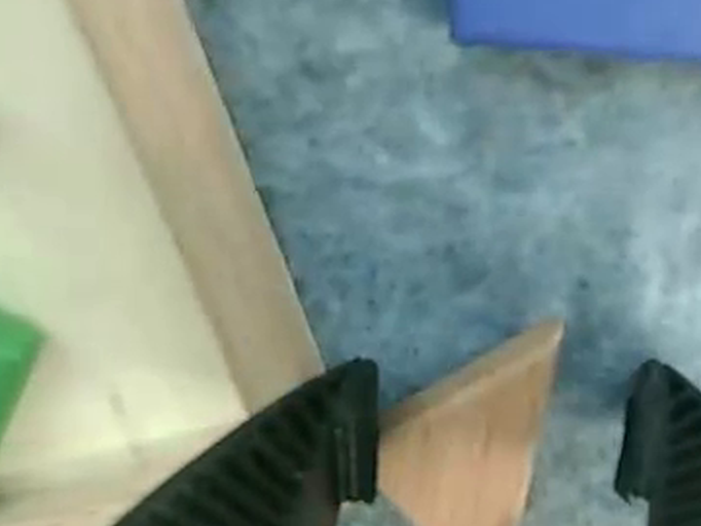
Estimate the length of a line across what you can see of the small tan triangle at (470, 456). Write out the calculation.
Real span ≈ 2.0 cm
Edges: (383, 438), (533, 470)
Span in pixels = √((533 - 383)² + (470 - 438)²) = 153 px
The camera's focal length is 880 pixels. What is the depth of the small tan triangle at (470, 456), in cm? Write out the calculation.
Distance from the camera = focal length · real span / span in pixels = 880 · 2.0 / 153 = 11.5 cm
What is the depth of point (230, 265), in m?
0.109
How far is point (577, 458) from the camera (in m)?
0.125
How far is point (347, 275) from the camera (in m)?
0.118
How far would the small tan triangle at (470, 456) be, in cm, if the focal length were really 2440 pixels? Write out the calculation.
Distance from the camera = focal length · real span / span in pixels = 2440 · 2.0 / 153 = 31.9 cm
